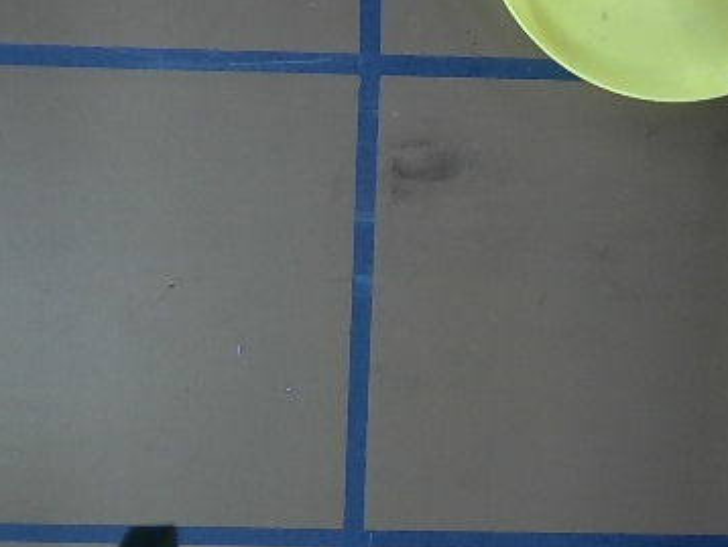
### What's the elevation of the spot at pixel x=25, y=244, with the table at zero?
0.0 cm

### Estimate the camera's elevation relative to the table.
44.7 cm

